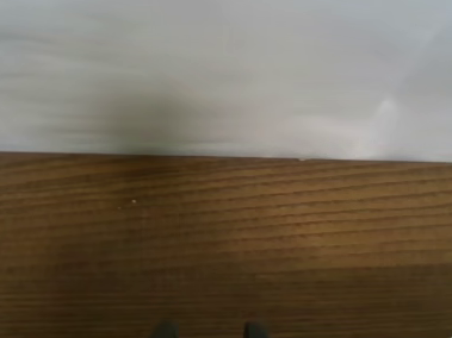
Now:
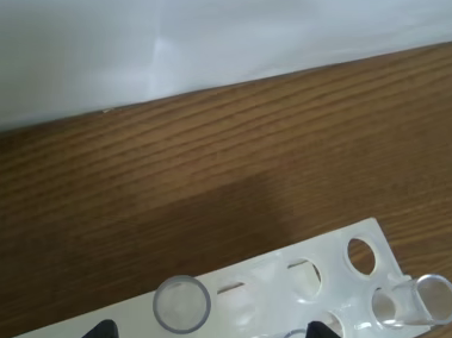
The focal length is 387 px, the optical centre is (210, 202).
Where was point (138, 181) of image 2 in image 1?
[324, 235]
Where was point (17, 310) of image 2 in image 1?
[178, 330]
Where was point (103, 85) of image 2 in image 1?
[311, 133]
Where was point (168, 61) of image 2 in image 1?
[385, 122]
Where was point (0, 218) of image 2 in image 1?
[184, 234]
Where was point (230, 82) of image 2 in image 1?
[436, 159]
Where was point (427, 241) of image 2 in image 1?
out of view
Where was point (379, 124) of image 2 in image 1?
out of view
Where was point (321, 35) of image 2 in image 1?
out of view
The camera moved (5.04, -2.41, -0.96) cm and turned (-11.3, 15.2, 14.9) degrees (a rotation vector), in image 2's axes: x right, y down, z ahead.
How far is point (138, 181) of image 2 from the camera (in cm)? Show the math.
Same point in image 1: (324, 235)
Lens distortion: small
Without the rotation = (324, 235) rotated by (11.3, -15.2, -14.9) degrees = (214, 143)
Parallax in x = 214 - 138 = 76 px
Pixels from centre = 214 - 210 = 4 px
Depth = (focal length * move right - pixels from centre * move ahead) / parallax = (387 * 5.04 - 4 * (-0.96)) / 76 = (1950.48 - (-3.84)) / 76 = 1954.32 / 76 = 25.7 cm
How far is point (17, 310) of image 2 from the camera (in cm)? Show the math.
Same point in image 1: (178, 330)
Lens distortion: small
Without the rotation = (178, 330) rotated by (11.3, -15.2, -14.9) degrees = (100, 271)
Parallax in x = 100 - 17 = 83 px
Pixels from centre = 100 - 210 = -110 px
Depth = (focal length * move right - pixels from centre * move ahead) / parallax = (387 * 5.04 - (-110) * (-0.96)) / 83 = (1950.48 - 105.6) / 83 = 1844.88 / 83 = 22.2 cm
